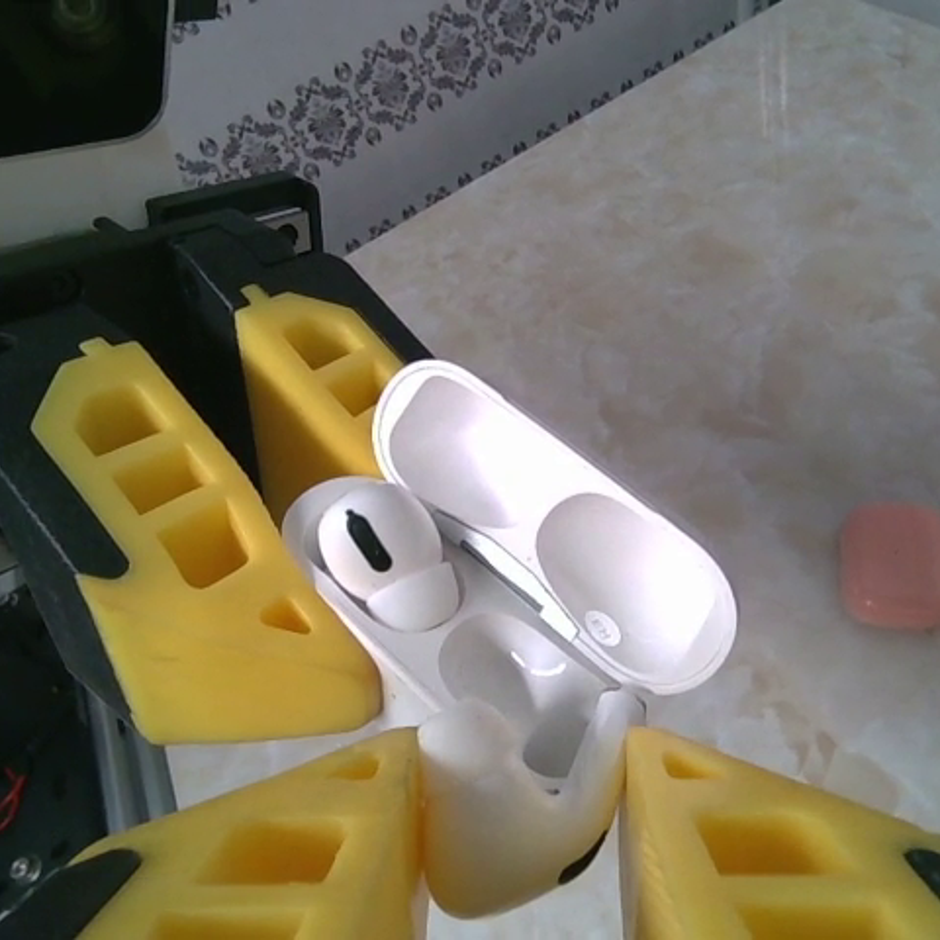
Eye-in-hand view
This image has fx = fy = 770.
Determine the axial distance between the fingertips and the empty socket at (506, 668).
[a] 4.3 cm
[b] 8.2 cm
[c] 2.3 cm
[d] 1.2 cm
[d]
